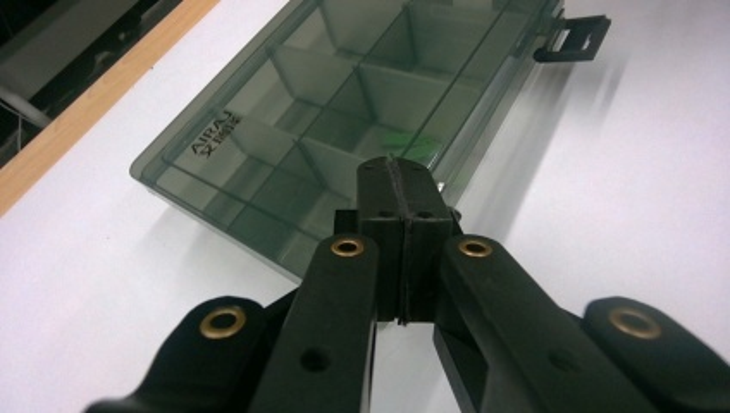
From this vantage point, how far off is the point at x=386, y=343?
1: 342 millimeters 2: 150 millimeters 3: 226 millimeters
2: 150 millimeters
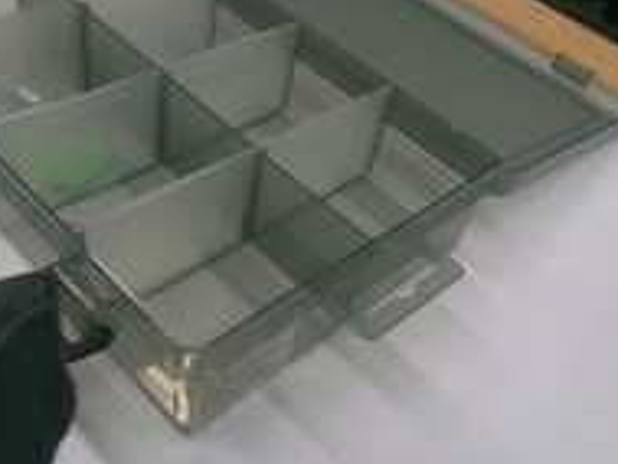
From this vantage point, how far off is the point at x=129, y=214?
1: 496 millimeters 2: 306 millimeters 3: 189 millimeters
3: 189 millimeters
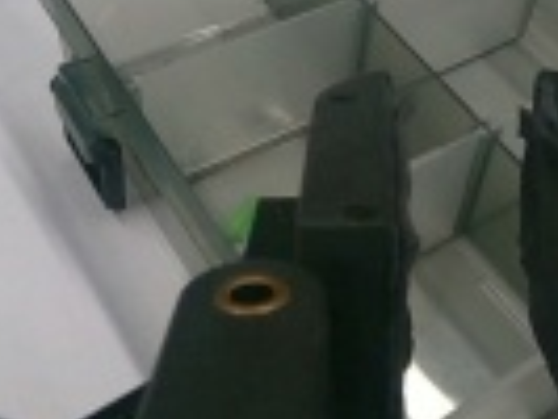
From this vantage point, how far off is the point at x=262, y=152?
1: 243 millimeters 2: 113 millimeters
1: 243 millimeters
